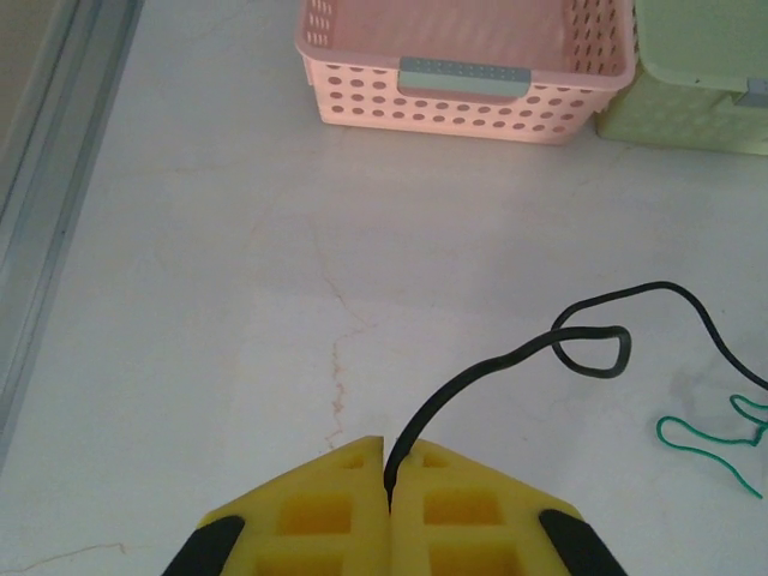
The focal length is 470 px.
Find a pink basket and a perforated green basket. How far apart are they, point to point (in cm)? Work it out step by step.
Pink basket: at (486, 69), depth ~ 28.0 cm
Perforated green basket: at (697, 95), depth ~ 29.6 cm
Gap in the image plane ~ 13.8 cm
Depth gap = 29.6 - 28.0 = 1.6 cm
Total distance = sqrt(gap in the image plane**2 + depth gap**2) = sqrt(13.8**2 + 1.6**2) = 13.9 cm
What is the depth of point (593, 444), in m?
0.301
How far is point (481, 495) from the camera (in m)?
0.071
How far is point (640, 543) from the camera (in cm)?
28.5
